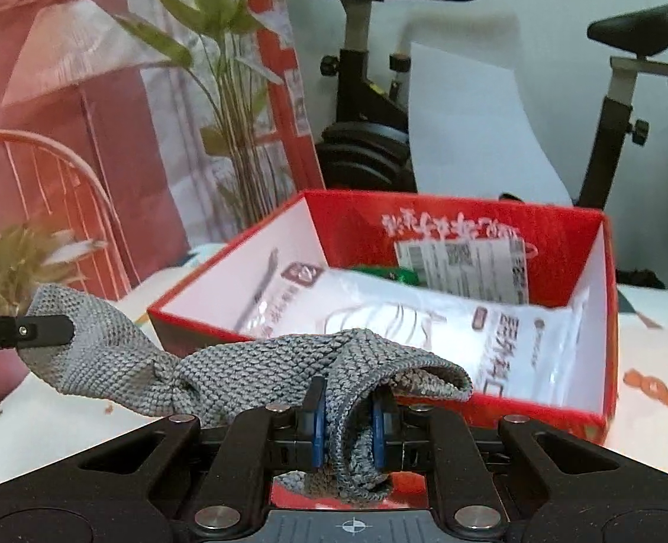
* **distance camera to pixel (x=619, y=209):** 104.0 centimeters.
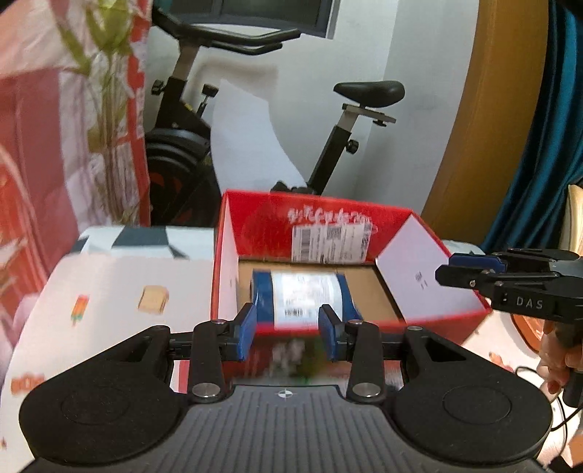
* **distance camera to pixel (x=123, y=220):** 62.2 centimeters.
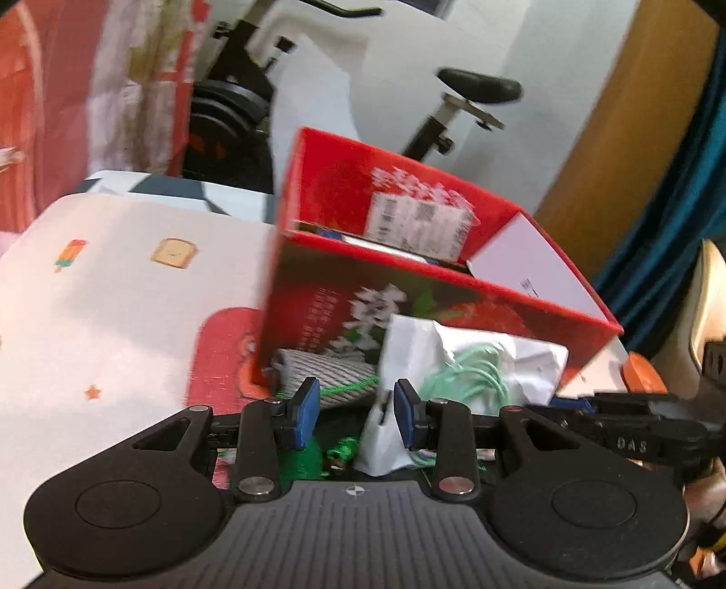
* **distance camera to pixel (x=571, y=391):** 36.4 centimeters.
